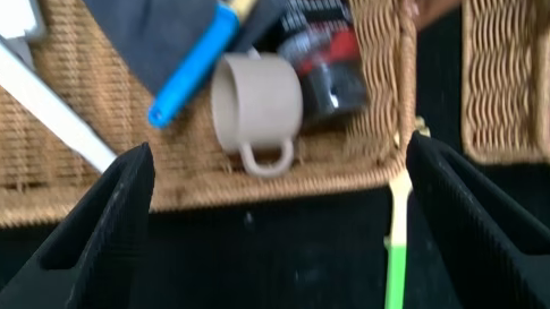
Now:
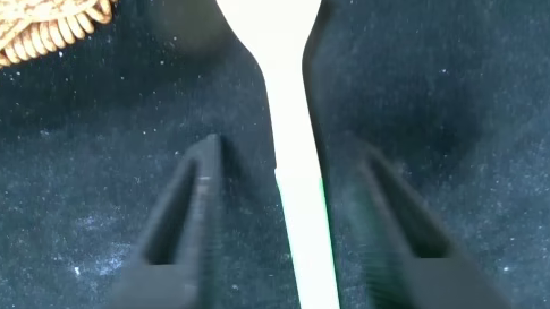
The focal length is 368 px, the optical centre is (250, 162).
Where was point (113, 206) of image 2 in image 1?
[319, 246]
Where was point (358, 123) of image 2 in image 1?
[416, 225]
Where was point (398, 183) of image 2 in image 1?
on the gripper
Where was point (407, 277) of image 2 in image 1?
on the gripper
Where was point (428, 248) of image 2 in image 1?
on the gripper
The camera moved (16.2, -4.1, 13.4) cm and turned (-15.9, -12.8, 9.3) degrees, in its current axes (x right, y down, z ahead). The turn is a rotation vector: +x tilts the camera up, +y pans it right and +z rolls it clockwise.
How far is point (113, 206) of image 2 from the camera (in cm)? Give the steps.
Match in image 1: (319, 246)
Lens distortion: small
Corrected for the turn = (319, 246) rotated by (15.9, 12.8, -9.3) degrees = (412, 125)
Shift in x = 412 − 113 = 299 px
Pixels from centre = 412 − 250 = 162 px
Depth = (focal length × move right − pixels from centre × move ahead) ÷ shift = (368 × 16.2 − 162 × 13.4) ÷ 299 = (5961.6 − 2170.8) ÷ 299 = 3790.8 ÷ 299 = 12.7 cm
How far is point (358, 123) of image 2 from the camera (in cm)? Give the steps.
Match in image 1: (416, 225)
Lens distortion: small
Corrected for the turn = (416, 225) rotated by (15.9, 12.8, -9.3) degrees = (529, 85)
Shift in x = 529 − 358 = 171 px
Pixels from centre = 529 − 250 = 279 px
Depth = (focal length × move right − pixels from centre × move ahead) ÷ shift = (368 × 16.2 − 279 × 13.4) ÷ 171 = (5961.6 − 3738.6) ÷ 171 = 2223 ÷ 171 = 13.0 cm
